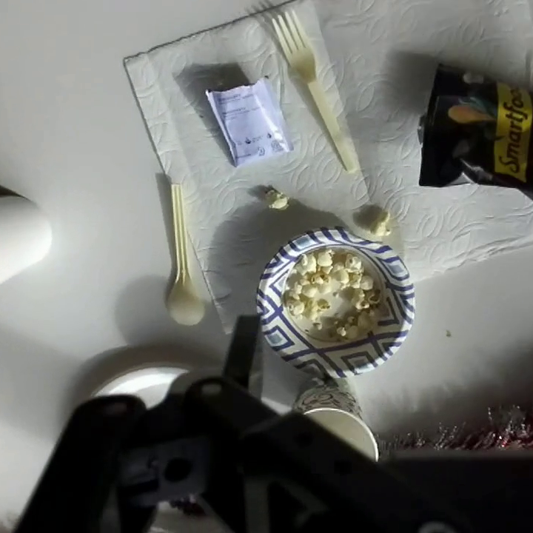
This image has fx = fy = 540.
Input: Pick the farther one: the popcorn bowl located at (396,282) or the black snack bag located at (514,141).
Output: the popcorn bowl
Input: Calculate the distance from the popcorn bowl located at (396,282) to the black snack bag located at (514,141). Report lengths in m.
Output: about 0.161 meters
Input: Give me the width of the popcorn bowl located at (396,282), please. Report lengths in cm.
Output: about 14.8 centimeters
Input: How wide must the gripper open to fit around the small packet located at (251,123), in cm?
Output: about 5.8 centimeters
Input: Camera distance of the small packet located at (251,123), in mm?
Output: about 502 millimeters
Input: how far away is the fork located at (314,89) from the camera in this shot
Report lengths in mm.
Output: about 505 millimeters
